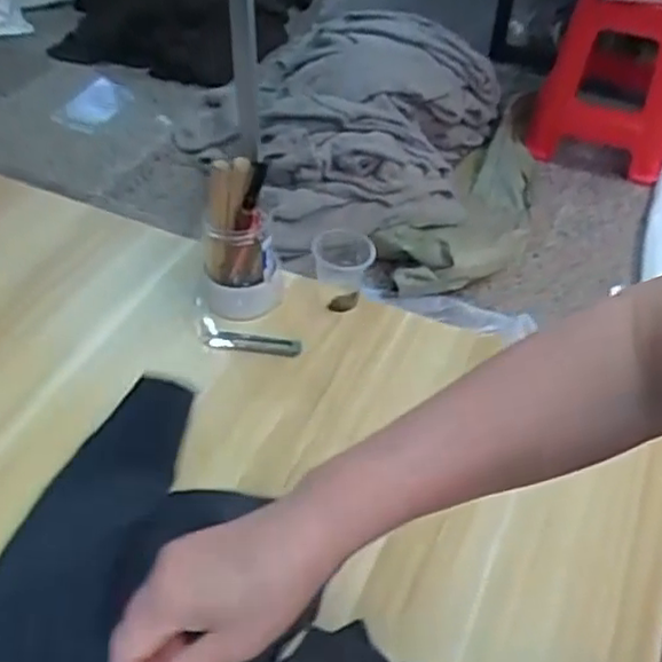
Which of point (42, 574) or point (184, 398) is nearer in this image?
point (42, 574)

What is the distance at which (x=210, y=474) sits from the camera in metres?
0.692

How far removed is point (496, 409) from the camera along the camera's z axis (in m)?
0.378

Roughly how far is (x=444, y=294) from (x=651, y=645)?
1296mm

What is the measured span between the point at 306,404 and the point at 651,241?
1.666m

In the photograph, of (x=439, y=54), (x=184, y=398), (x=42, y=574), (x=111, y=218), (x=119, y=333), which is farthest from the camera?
(x=439, y=54)

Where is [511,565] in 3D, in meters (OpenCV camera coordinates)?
(0.148, 0.192, 0.633)

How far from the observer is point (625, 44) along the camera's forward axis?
2510mm

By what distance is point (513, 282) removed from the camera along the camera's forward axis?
1.945 m

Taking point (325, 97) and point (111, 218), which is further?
point (325, 97)

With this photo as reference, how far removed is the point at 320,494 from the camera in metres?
0.371

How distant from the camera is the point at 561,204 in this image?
220.3cm

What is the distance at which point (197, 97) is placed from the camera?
2356 mm

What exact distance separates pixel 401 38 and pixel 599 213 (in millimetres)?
761

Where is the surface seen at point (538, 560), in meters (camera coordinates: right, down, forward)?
(0.170, 0.188, 0.633)

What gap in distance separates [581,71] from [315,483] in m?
2.402

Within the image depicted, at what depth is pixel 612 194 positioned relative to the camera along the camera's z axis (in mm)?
2240

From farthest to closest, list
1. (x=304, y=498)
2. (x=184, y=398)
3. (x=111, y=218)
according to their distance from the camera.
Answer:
(x=111, y=218), (x=184, y=398), (x=304, y=498)

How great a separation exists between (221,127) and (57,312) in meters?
1.633

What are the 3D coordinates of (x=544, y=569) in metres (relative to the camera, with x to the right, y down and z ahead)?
(0.175, 0.195, 0.632)

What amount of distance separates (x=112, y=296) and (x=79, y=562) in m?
0.306

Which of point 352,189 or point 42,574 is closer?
point 42,574

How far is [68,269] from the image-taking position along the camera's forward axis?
2.777 feet
